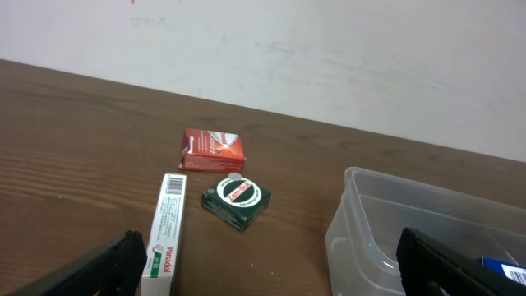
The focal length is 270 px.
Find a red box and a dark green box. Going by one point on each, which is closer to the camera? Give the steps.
Red box: at (212, 153), depth ≈ 37.8 cm
Dark green box: at (236, 200), depth ≈ 31.9 cm
Depths: 31.9 < 37.8
Answer: dark green box
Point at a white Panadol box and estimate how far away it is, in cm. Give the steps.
Position in the image: (165, 233)
Edges: (150, 233), (179, 238)
Size in pixels = √((179 - 150)² + (238 - 233)²) = 29 px
Actual size ≈ 2.5 cm
Depth = focal length × actual size / size in pixels = 270 × 2.5 / 29 = 23.3 cm
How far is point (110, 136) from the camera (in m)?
0.404
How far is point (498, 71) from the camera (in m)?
0.602
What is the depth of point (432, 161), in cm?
61.1
